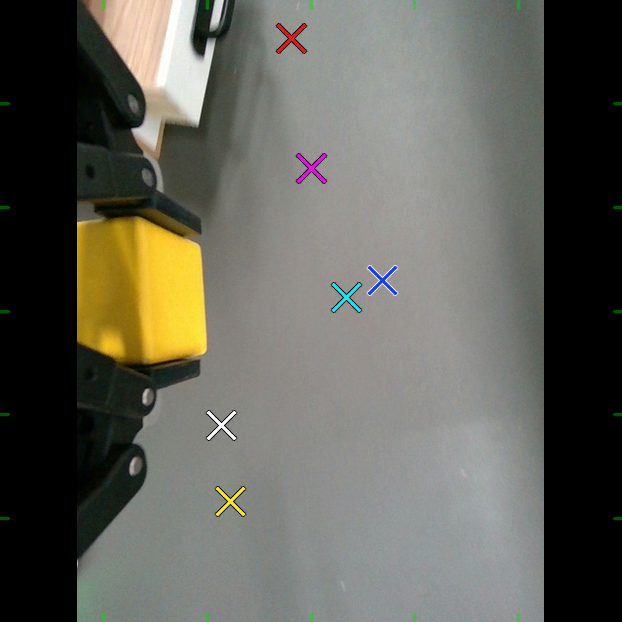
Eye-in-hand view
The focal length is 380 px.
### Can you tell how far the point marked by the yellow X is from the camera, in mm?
563mm

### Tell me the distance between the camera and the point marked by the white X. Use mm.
568mm

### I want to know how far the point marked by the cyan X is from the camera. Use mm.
532mm

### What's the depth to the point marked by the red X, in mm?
555mm

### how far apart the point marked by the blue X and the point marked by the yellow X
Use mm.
398mm

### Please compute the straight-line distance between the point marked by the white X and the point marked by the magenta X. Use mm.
404mm

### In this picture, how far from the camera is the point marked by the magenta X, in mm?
546mm

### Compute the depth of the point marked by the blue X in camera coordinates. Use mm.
522mm

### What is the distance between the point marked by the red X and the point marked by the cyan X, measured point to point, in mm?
397mm

